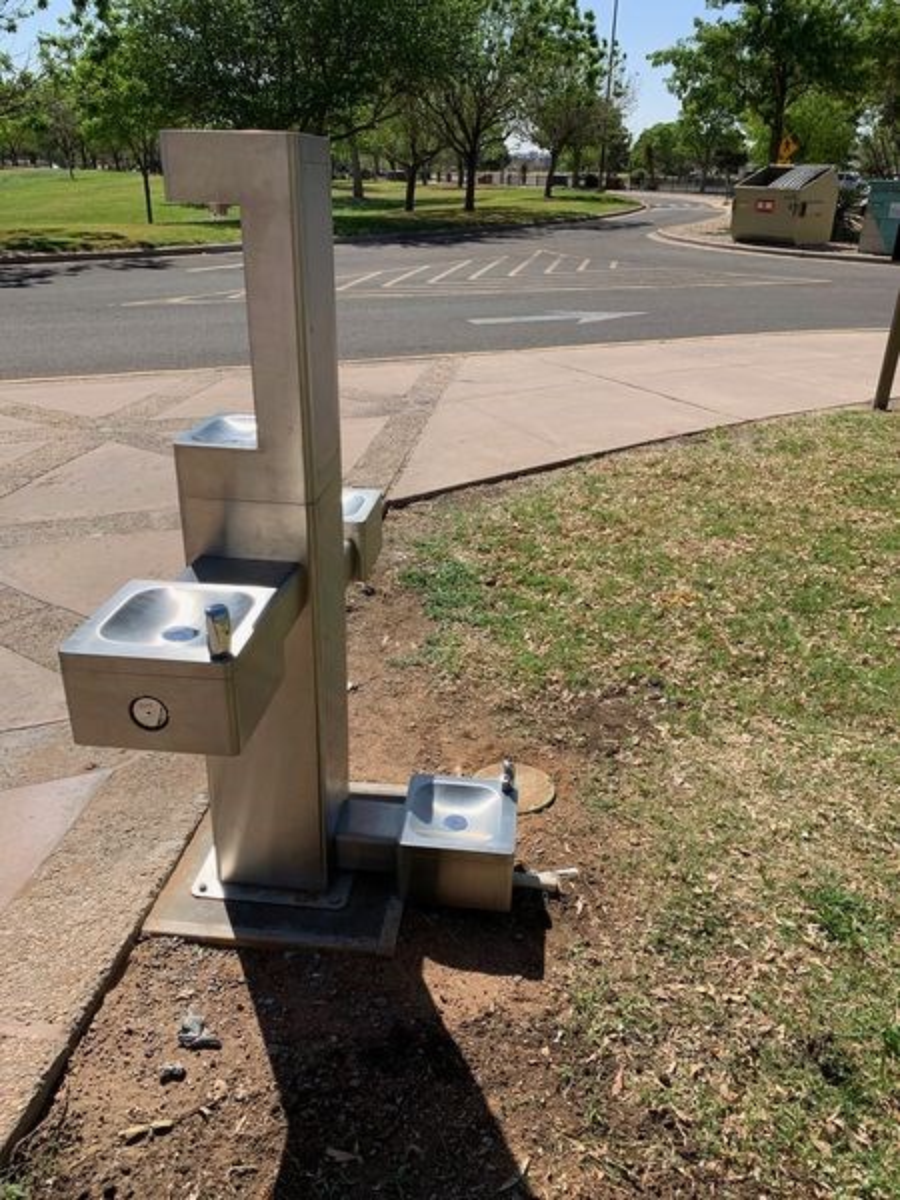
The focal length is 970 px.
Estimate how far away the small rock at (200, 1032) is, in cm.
212.5
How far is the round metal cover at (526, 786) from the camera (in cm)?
304.0
